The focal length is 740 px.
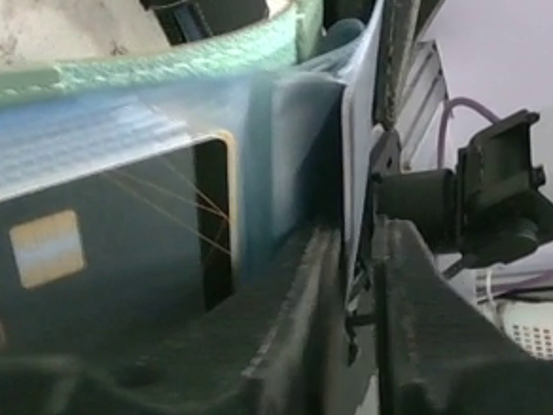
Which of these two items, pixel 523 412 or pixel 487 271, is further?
pixel 487 271

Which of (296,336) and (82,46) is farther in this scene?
(82,46)

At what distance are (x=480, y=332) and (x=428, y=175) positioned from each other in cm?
44.9

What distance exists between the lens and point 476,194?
0.482m

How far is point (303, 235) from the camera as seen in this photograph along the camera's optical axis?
130 millimetres

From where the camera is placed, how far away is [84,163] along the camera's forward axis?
0.116 meters

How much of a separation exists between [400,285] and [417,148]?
1.992ft

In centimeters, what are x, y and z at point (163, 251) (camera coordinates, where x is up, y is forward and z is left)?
(-0.7, 12.5, 1.8)

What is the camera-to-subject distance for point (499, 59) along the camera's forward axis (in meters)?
0.764

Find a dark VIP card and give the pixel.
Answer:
[29, 268]

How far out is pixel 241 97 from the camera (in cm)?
11.7

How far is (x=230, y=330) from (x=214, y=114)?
0.126 ft

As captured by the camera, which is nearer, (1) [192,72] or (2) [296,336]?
(2) [296,336]

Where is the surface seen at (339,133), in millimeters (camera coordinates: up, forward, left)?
(13, 129, -11)

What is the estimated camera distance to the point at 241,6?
357 millimetres

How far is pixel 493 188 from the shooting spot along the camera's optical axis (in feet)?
1.542

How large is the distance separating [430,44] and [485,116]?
0.102 meters

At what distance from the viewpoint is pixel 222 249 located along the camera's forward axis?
0.420 feet
